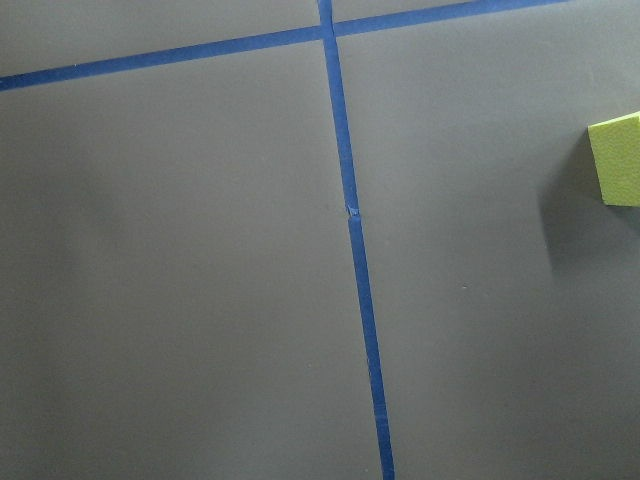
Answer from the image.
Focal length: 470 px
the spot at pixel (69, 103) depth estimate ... 34.3 cm
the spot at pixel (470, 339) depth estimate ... 36.0 cm
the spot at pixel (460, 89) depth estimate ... 33.9 cm
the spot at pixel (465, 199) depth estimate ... 34.8 cm
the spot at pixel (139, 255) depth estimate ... 35.5 cm
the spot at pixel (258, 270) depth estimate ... 35.5 cm
